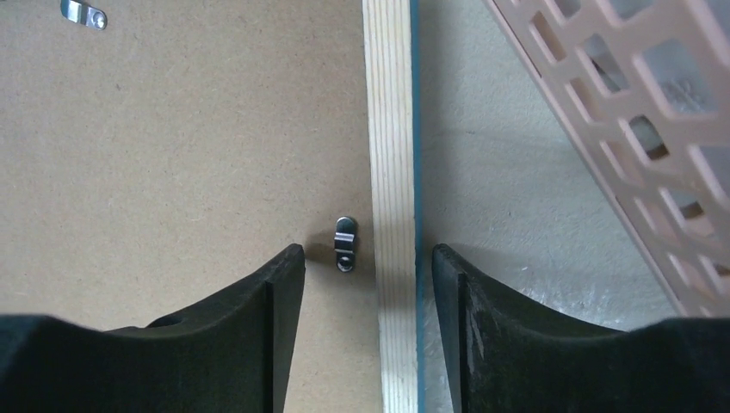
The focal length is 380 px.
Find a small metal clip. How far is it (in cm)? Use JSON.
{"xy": [344, 243], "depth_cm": 15.5}
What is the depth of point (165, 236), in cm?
17.9
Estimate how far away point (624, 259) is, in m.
0.137
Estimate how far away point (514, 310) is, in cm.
8.2
